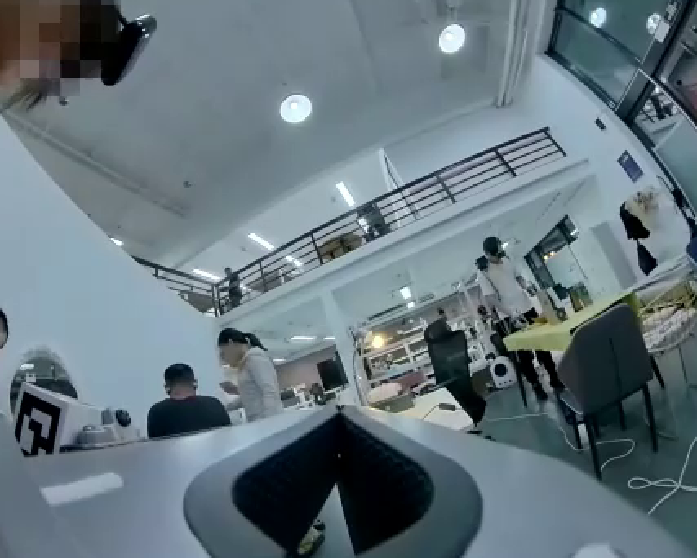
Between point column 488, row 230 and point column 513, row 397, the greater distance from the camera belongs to point column 488, row 230.
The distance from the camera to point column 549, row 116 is 3.47 meters.
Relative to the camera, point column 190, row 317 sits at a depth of 2.39 meters.
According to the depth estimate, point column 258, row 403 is 1.37 meters from the camera.
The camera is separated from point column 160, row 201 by 4.70 meters.
